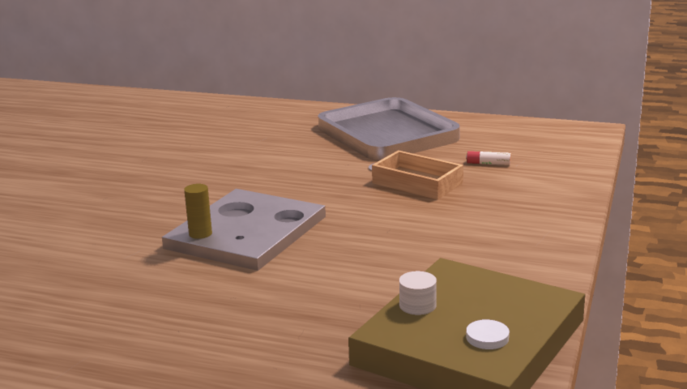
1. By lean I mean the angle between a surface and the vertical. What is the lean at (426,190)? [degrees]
0
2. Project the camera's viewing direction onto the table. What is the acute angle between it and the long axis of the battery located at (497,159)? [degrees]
77
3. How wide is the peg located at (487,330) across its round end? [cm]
3.3
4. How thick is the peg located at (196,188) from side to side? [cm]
2.3
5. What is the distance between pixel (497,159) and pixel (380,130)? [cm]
18.0
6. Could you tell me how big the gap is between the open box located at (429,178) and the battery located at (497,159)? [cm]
4.9
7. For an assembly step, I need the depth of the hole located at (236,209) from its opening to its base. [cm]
0.8
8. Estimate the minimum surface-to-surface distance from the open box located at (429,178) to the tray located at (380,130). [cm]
3.0
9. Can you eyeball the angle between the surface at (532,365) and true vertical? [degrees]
1
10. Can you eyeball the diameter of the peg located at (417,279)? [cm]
3.0
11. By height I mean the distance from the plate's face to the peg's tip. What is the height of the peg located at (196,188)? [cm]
4.9
